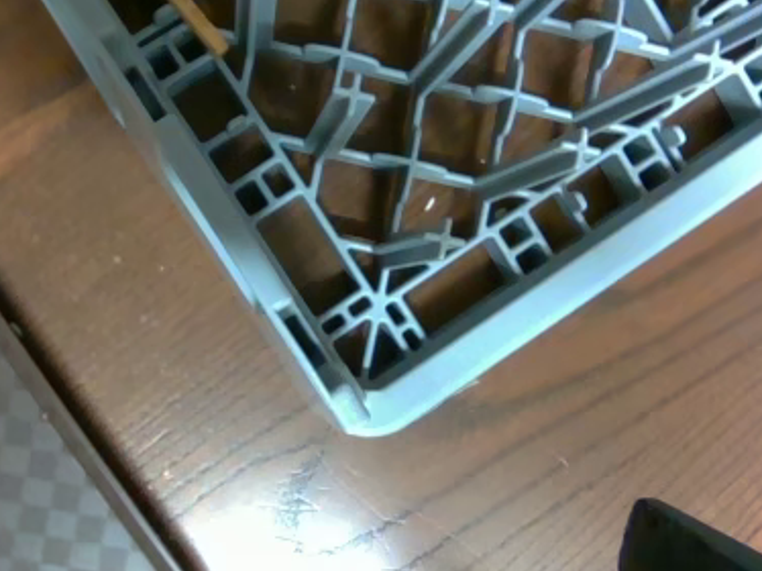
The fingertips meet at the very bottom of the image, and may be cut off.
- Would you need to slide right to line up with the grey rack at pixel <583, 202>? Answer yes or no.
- yes
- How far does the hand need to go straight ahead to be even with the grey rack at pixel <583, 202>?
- roughly 215 mm
